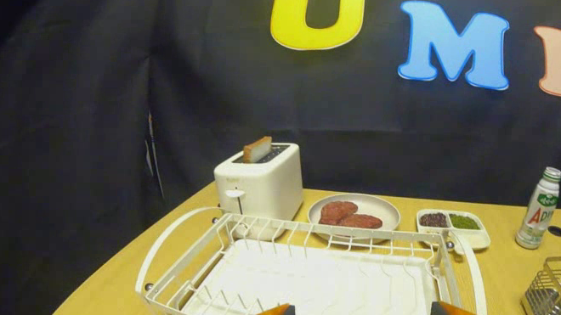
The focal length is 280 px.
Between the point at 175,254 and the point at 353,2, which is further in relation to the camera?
the point at 353,2

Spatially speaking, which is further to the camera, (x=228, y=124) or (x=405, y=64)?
(x=228, y=124)

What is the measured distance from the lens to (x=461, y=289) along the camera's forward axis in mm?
319

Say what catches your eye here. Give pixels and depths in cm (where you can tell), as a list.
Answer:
- small divided dish (454, 225)
- small bottle (538, 208): 35.4 cm
- white dish rack (320, 292): 37.2 cm
- grey plate (388, 213): 59.6 cm
- white toaster (260, 182): 50.4 cm
- wire basket (559, 295)

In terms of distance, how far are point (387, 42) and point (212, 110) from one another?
0.62m

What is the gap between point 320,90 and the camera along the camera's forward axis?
82.0cm

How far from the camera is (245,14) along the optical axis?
2.763 feet

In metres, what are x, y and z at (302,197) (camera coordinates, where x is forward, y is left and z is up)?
(0.702, -0.054, -0.115)

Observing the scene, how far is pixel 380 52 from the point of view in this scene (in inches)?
29.33

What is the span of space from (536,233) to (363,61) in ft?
2.29

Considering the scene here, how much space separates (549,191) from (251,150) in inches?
24.02

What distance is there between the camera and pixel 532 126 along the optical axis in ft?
2.05

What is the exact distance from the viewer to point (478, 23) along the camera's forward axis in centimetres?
62.3

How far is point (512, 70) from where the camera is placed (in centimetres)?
62.3

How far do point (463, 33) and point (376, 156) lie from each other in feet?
1.79

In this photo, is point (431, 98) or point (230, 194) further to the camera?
point (431, 98)

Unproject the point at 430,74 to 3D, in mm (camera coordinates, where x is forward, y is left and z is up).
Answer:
(712, -417, 304)

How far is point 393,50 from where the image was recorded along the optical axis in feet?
2.40
